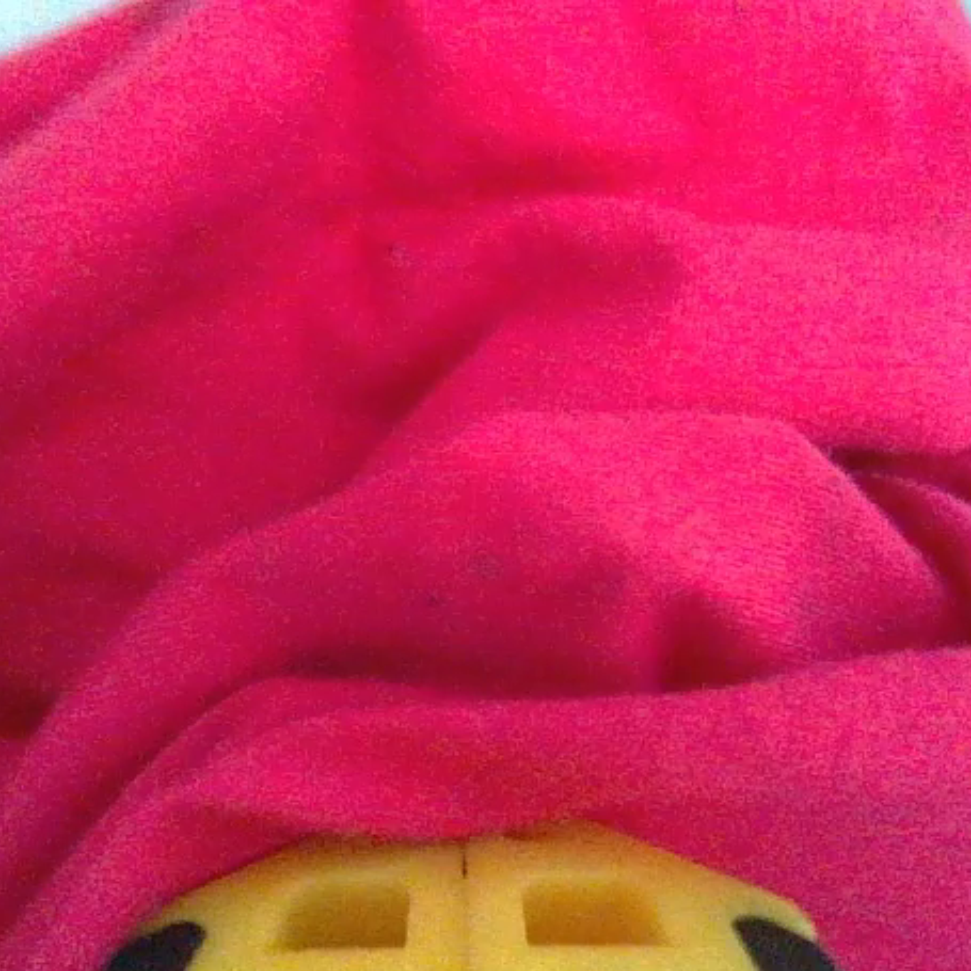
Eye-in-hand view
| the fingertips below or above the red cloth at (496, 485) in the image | below |
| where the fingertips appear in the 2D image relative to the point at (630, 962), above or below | above |
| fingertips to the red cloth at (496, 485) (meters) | 0.04 |
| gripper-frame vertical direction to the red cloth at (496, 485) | up |
